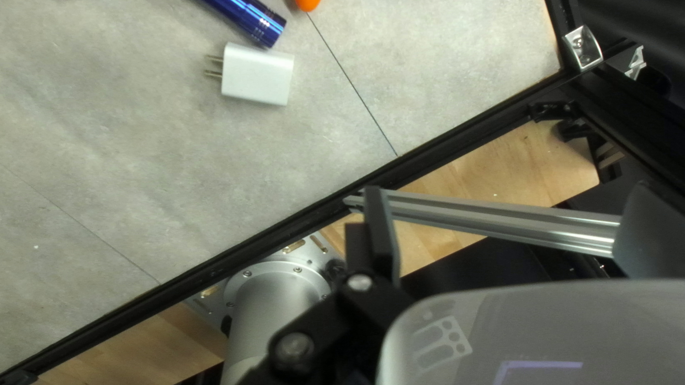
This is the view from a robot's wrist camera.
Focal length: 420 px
How far away from the viewer does the spot at <459, 59> sit in centimeters? Tell me briefly. -> Maybe 35.4 cm.
How far away from the viewer does the spot at <75, 214> sit in centimeters? Tell me briefly. -> Maybe 42.1 cm.
How far away from the viewer does the spot at <140, 29> sit in centimeters? Tell me briefly. -> Maybe 32.7 cm.
How far away from the viewer does the spot at <564, 337> sit in centimeters? Tell me briefly. -> Maybe 7.1 cm.
